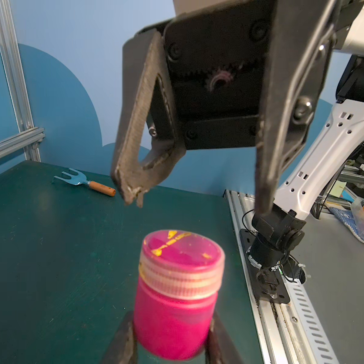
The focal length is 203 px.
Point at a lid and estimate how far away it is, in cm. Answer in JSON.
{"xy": [182, 261], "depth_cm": 7.4}
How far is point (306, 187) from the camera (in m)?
0.37
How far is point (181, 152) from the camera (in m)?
0.14
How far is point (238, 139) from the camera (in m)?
0.13
